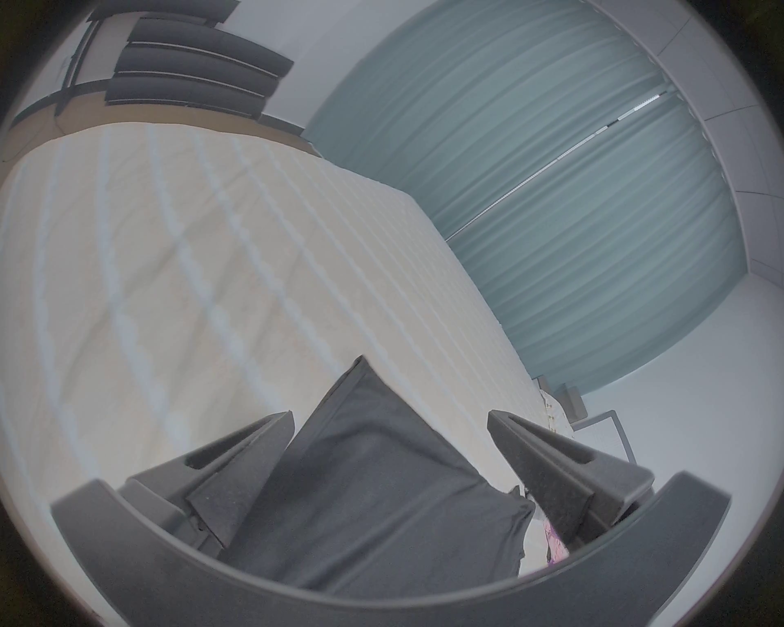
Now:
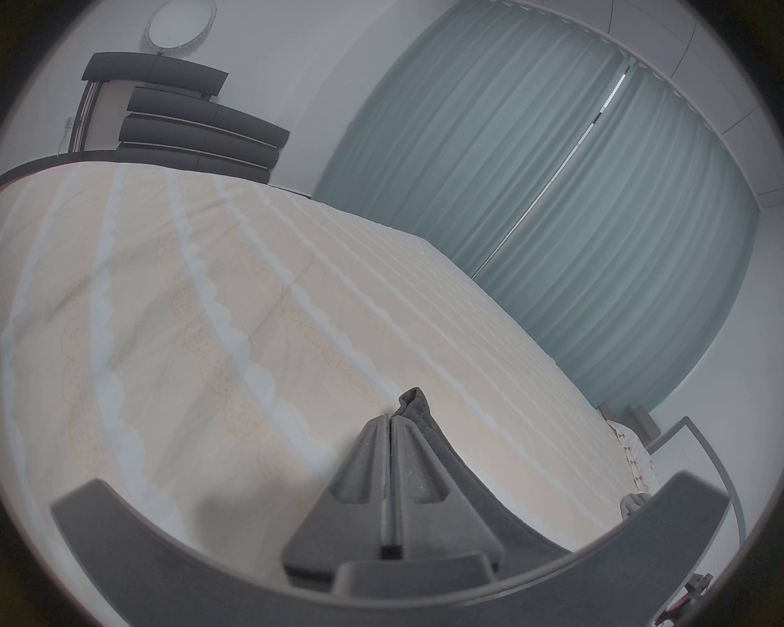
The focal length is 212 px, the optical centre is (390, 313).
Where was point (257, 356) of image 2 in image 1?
[290, 295]
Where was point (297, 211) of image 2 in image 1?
[301, 174]
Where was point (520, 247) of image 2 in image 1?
[499, 220]
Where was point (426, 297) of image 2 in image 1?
[395, 258]
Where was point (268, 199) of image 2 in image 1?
[278, 162]
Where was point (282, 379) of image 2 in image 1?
[304, 307]
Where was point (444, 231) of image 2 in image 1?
[432, 188]
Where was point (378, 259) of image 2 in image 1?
[363, 222]
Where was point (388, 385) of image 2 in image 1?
[357, 316]
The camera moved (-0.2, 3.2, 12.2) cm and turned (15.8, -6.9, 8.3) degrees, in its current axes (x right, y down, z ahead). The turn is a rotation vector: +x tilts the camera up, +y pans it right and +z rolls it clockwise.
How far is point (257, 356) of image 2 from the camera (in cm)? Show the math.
In image 1: (290, 295)
Lens distortion: too large to triangulate
Depth by eye ≈ 11.5 cm
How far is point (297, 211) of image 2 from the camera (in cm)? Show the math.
In image 1: (301, 174)
Lens distortion: too large to triangulate
Depth by eye ≈ 33.7 cm
